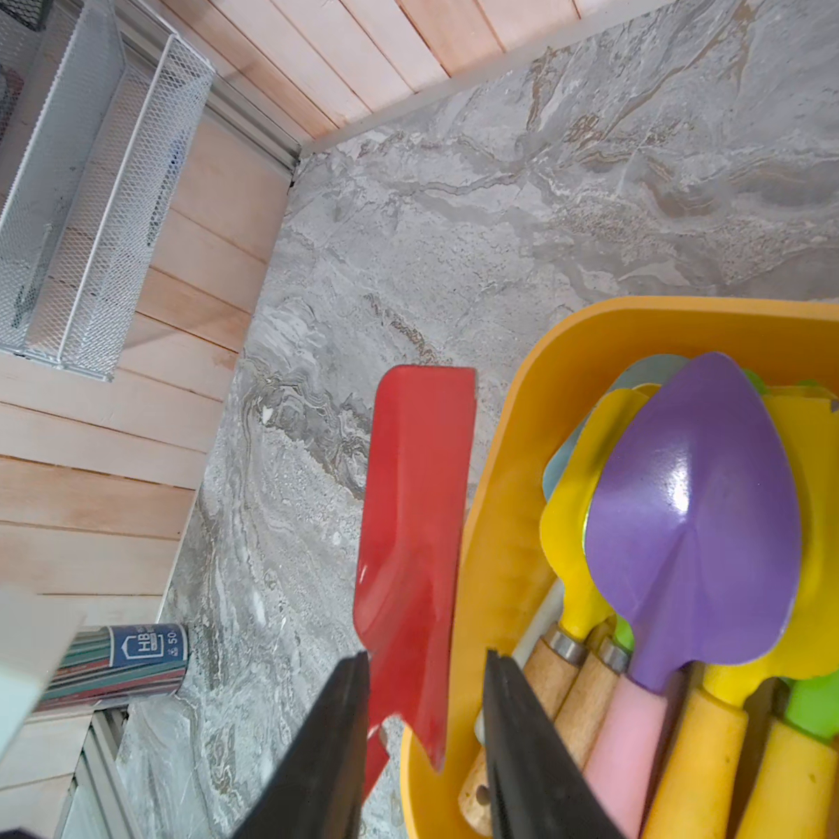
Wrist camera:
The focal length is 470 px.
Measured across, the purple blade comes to 7.8 cm.
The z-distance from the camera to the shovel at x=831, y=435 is 14.4 cm.
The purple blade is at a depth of 16.9 cm.
